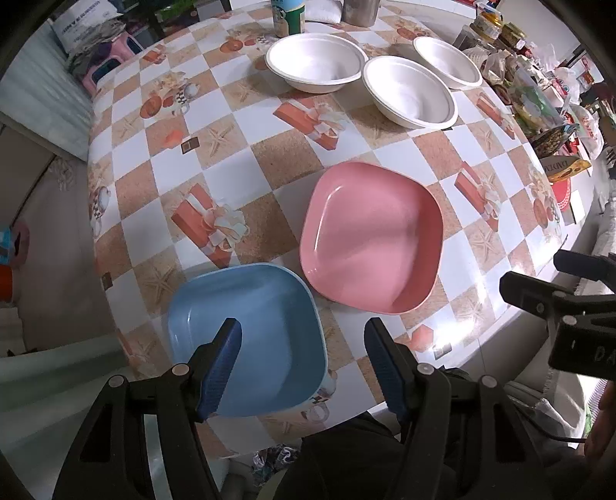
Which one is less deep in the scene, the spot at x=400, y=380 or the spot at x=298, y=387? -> spot at x=400, y=380
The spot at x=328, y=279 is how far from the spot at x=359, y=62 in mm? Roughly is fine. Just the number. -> 279
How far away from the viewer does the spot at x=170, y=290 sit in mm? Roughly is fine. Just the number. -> 226
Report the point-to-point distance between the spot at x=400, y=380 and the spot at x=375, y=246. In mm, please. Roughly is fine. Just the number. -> 179
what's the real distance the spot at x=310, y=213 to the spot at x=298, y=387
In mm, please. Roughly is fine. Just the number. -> 163
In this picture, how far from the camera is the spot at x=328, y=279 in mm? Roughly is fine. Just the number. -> 228
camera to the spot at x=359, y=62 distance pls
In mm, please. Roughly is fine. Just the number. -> 217
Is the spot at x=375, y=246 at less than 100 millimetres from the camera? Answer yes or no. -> No.
